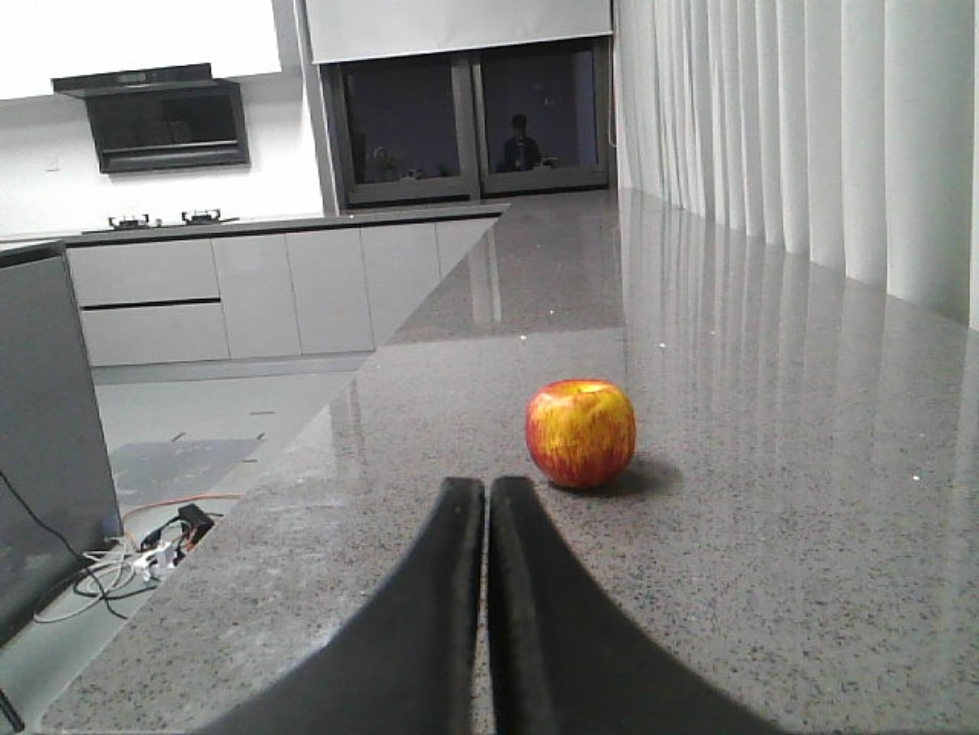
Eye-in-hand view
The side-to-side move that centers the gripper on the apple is 61 mm right.
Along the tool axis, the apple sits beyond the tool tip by 313 mm.
